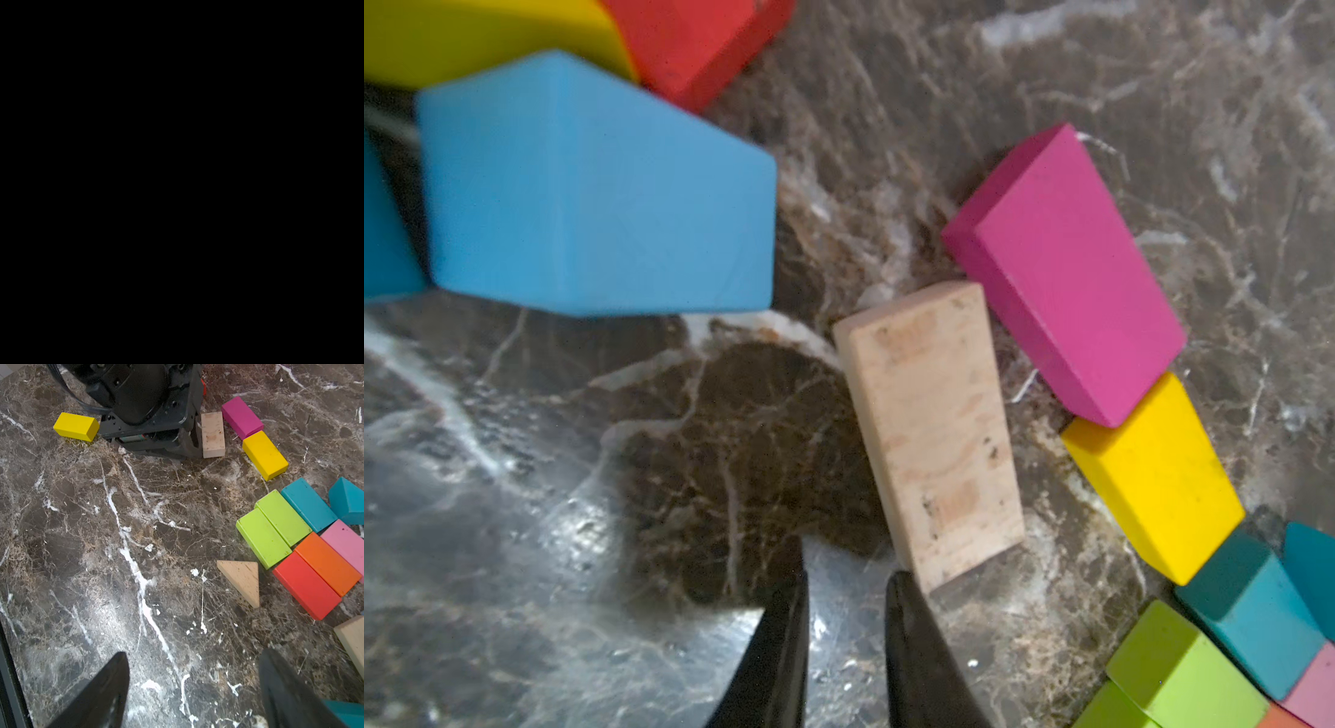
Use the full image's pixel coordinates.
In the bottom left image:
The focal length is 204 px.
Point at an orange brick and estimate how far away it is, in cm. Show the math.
Location: (327, 563)
Edges: (318, 573), (337, 553)
Apparent size = sqrt((337 - 318)^2 + (573 - 553)^2) = 28 px
Real size ≈ 2.9 cm
Distance = focal length * real size / apparent size = 204 * 2.9 / 28 = 21.1 cm
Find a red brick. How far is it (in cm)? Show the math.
Location: (307, 585)
Edges: (294, 597), (318, 574)
Apparent size = sqrt((318 - 294)^2 + (597 - 574)^2) = 33 px
Real size ≈ 3.2 cm
Distance = focal length * real size / apparent size = 204 * 3.2 / 33 = 19.8 cm
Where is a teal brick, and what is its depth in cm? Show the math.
Location: (308, 504)
Edges: (290, 484), (327, 526)
Apparent size = sqrt((327 - 290)^2 + (526 - 484)^2) = 56 px
Real size ≈ 5.9 cm
Distance = focal length * real size / apparent size = 204 * 5.9 / 56 = 21.5 cm
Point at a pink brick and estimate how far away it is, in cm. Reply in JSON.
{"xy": [353, 550], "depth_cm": 20.8}
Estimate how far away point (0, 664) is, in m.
0.226
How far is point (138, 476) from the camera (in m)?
0.282
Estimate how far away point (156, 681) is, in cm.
20.6
